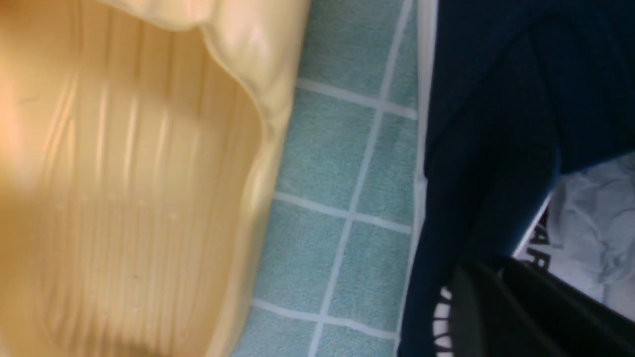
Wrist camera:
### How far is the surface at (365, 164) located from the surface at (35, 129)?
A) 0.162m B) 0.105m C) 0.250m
B) 0.105m

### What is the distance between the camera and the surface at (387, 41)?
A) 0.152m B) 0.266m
A) 0.152m

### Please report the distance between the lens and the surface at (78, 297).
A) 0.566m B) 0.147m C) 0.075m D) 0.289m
B) 0.147m

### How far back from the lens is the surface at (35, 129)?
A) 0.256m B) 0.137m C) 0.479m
B) 0.137m

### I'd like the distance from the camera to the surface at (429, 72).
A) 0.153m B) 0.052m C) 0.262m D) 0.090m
A) 0.153m

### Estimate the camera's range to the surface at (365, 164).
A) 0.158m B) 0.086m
A) 0.158m

